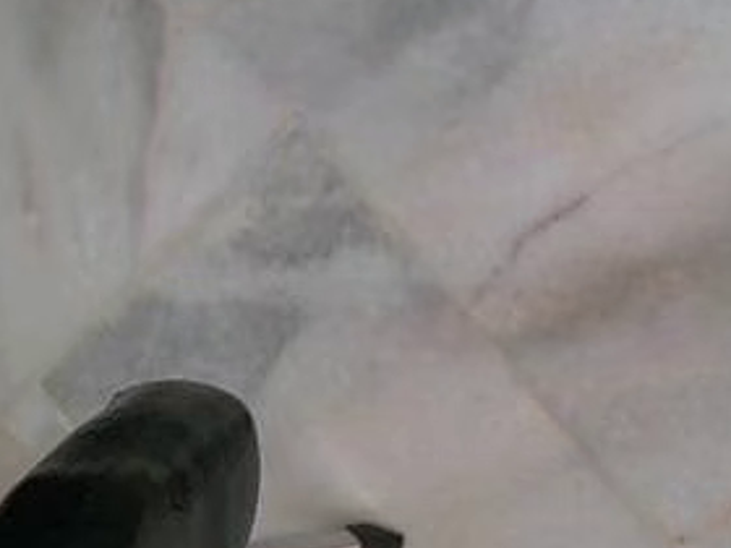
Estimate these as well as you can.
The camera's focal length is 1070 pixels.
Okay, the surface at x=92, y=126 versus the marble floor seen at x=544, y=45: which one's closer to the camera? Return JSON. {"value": "marble floor seen at x=544, y=45"}
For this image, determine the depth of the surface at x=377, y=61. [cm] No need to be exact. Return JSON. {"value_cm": 65}
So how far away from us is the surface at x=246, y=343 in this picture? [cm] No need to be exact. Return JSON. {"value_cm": 70}
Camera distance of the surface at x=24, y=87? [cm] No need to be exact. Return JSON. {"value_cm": 73}
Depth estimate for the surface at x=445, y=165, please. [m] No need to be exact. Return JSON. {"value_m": 0.64}
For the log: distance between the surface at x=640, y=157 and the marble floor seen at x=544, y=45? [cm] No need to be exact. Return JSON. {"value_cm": 8}
